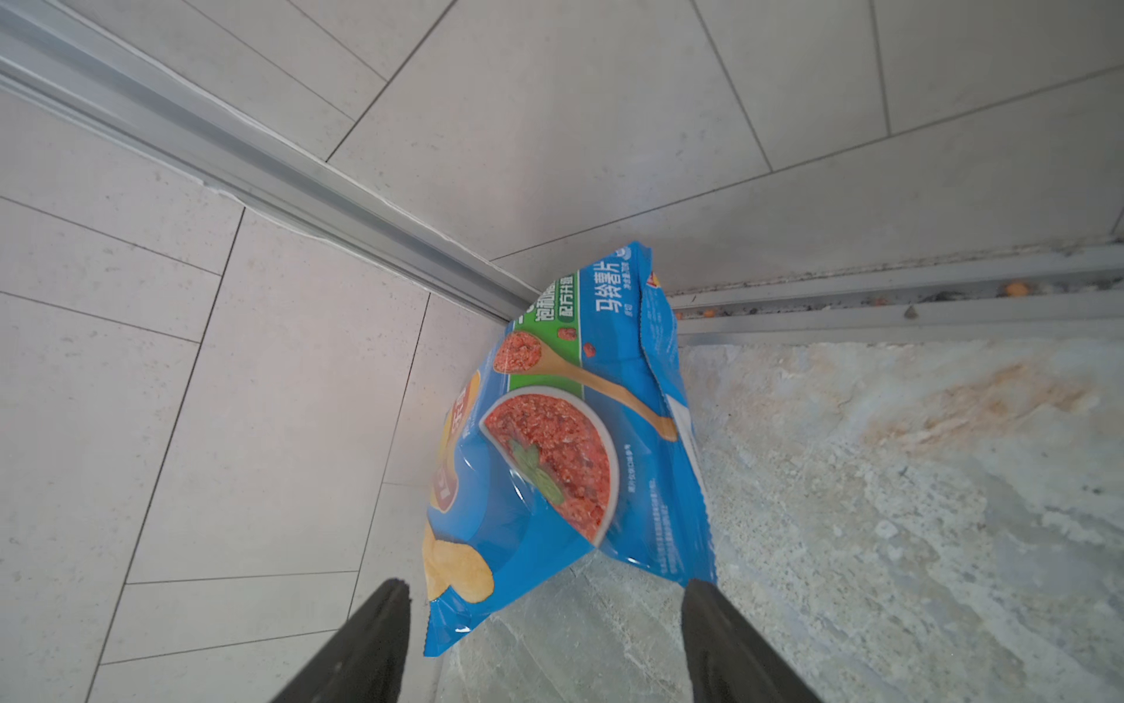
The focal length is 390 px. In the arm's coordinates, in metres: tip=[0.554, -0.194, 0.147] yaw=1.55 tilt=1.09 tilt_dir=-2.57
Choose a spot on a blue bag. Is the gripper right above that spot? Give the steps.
Blue bag: pixel (568, 472)
Spot straight below the gripper: (759, 566)
Offset right in the image: about -0.027 m
Offset up in the image: about 0.032 m
Image right, in the arm's axes = (cos(yaw), sin(yaw)) = (cos(1.55), sin(1.55)) = (0.021, 1.000)
Image up, in the arm's axes = (-sin(yaw), cos(yaw)) = (-1.000, 0.021)
Move = offset right * image right + offset up * image up = -0.027 * (0.021, 1.000) + 0.032 * (-1.000, 0.021) = (-0.033, -0.026) m
New position = tip + move = (0.554, -0.194) + (-0.033, -0.026) = (0.521, -0.220) m
Distance to move = sqrt((-0.033)^2 + (-0.026)^2) = 0.042 m
Lined up (within 0.02 m)? 0.042 >= 0.02, so no
